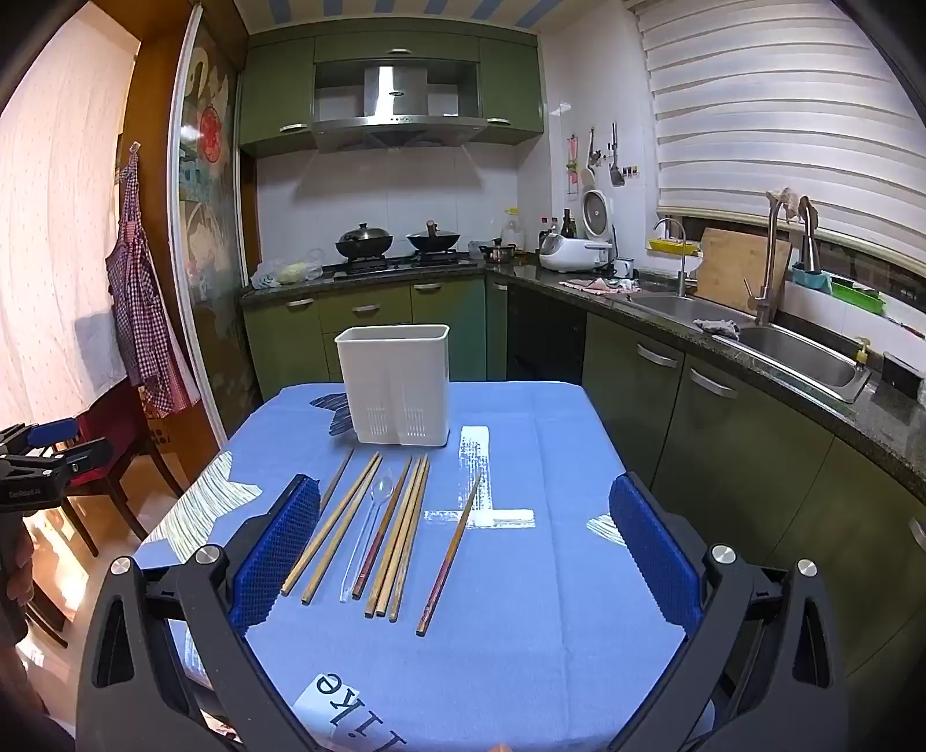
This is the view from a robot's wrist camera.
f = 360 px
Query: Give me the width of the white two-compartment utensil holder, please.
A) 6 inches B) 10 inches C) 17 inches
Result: A
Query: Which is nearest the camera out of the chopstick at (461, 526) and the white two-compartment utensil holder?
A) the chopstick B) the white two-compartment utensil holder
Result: A
